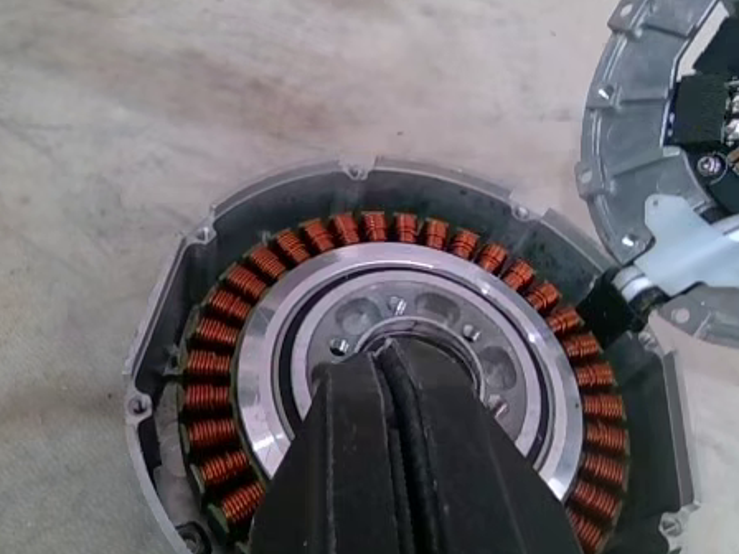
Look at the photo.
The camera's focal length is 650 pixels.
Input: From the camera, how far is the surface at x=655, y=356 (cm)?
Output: It's roughly 12.2 cm from the lens.
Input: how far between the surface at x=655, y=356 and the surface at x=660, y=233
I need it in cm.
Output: It's about 2.3 cm.
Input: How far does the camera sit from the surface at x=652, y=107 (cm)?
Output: It's roughly 13.2 cm from the lens.
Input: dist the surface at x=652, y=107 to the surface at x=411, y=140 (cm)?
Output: Looks like 6.9 cm.
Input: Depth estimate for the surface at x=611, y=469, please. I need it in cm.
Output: That's 11.1 cm.
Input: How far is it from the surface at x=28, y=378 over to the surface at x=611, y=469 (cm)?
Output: Roughly 10.8 cm in a straight line.
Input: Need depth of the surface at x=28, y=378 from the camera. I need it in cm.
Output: Roughly 12.0 cm from the viewpoint.
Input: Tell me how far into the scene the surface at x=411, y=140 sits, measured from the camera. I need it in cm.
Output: Approximately 18.6 cm.
